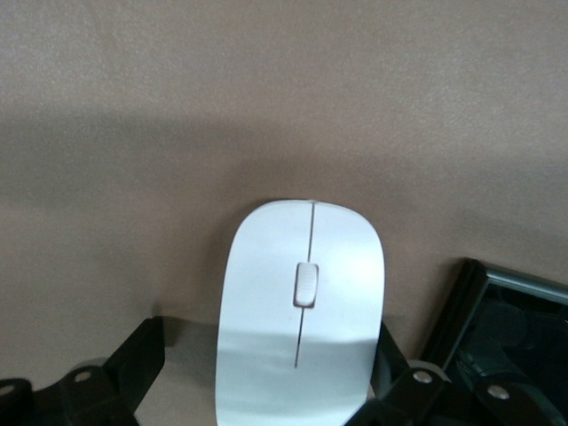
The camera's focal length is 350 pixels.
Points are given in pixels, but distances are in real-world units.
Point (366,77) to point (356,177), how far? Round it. Around 0.03 metres, point to point.
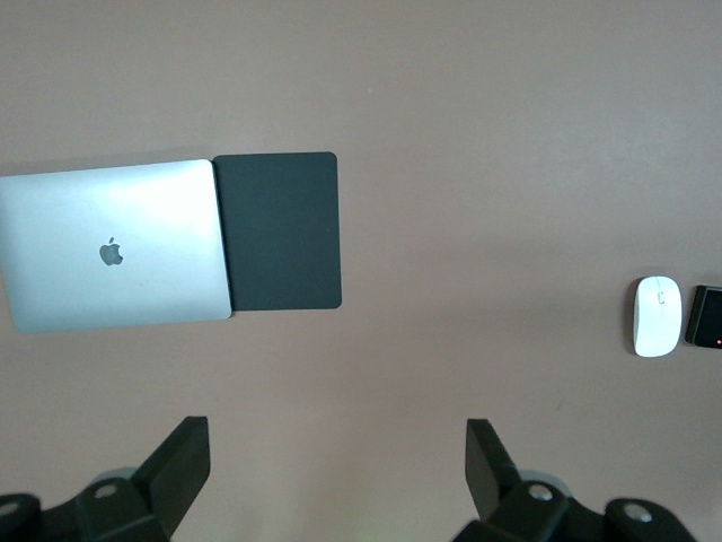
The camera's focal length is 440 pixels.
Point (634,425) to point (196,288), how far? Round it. Around 0.65 metres, point to point.
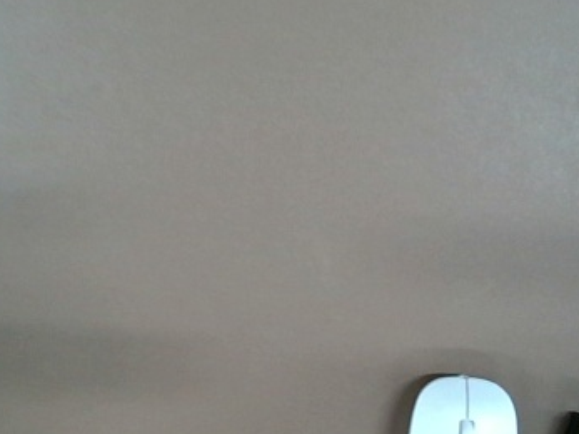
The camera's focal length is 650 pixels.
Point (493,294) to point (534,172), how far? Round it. Around 0.07 metres, point to point.
